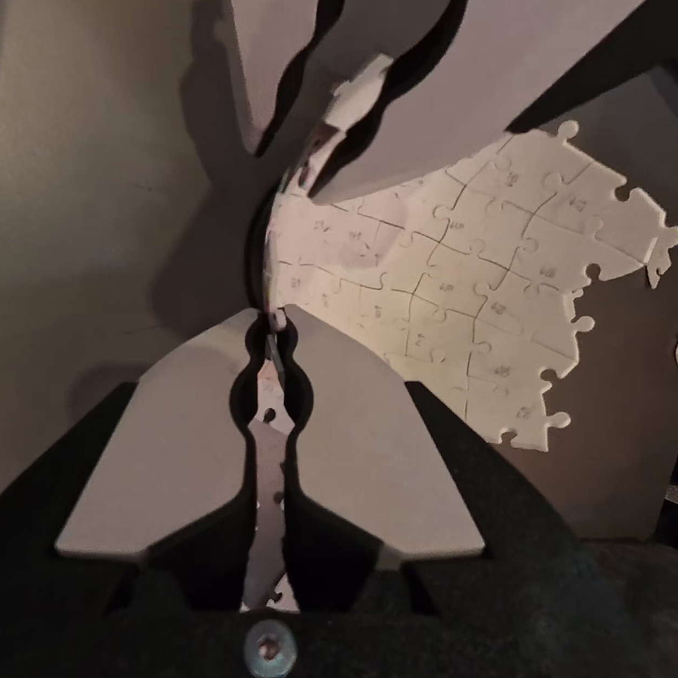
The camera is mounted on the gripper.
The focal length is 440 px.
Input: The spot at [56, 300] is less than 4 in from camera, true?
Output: No.
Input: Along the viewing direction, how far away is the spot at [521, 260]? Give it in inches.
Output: ~7.2 in.
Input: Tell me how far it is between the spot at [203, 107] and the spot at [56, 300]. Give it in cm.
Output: ~8.4 cm.
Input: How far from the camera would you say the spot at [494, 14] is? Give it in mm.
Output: ~83 mm.
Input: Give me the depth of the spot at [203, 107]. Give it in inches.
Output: ~5.9 in.
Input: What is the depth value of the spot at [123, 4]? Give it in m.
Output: ~0.131 m.
